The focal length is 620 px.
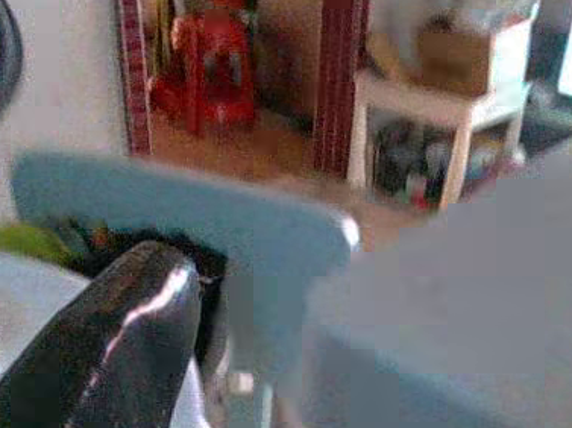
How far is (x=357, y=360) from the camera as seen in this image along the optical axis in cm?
18.2

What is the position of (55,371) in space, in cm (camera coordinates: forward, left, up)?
(6.7, 2.4, -1.7)

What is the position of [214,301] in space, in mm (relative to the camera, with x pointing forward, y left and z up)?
(475, 53, -67)

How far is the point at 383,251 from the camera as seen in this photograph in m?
0.236

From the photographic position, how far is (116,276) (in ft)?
0.291

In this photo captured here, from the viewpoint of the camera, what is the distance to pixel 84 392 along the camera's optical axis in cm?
6.6

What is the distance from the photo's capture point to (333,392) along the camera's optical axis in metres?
0.189

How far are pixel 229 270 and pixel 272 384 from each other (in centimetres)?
11.3

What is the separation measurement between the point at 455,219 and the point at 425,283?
72 millimetres

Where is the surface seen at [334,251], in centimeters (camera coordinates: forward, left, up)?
(51.5, -4.1, -3.2)

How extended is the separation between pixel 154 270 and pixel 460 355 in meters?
0.116

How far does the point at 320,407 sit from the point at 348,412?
0.034ft

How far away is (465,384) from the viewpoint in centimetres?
16.5

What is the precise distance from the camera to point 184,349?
3.86 inches

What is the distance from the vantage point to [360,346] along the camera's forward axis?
18.2 cm

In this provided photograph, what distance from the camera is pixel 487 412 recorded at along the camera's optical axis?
15.7 cm
